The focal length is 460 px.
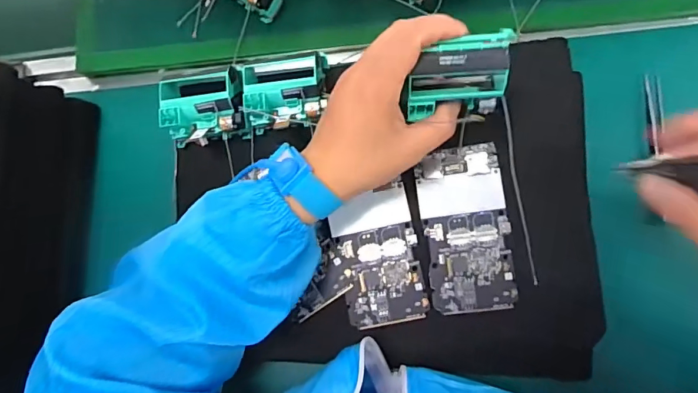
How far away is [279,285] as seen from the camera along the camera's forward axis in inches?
12.45

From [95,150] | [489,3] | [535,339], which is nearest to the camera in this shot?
[535,339]

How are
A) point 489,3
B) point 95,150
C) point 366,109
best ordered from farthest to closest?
point 95,150 → point 489,3 → point 366,109

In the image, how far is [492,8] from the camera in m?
0.396

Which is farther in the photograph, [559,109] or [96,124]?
[96,124]

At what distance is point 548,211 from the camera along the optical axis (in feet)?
1.159

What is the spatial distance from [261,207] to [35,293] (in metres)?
0.231

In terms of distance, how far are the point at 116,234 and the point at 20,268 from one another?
0.354 ft

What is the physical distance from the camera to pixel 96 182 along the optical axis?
0.442 meters

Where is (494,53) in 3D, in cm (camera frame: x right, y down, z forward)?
(8.8, -8.7, 27.9)

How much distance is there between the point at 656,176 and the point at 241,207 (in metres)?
0.254

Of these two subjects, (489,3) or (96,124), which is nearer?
(489,3)

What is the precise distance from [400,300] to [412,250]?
0.041m

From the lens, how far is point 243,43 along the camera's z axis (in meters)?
0.426

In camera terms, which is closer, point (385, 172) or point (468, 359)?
point (385, 172)

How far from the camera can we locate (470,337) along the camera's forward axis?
0.358 m

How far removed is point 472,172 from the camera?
371mm

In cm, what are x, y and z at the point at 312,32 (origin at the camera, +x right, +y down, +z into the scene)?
(-3.3, -15.0, 42.2)

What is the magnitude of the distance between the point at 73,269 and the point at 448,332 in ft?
1.114

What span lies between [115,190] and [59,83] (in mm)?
112

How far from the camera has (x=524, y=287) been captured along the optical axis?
1.164 feet

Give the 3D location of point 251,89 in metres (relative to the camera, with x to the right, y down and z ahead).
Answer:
(-0.079, -0.087, 0.373)

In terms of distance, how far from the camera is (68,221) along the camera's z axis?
16.17 inches
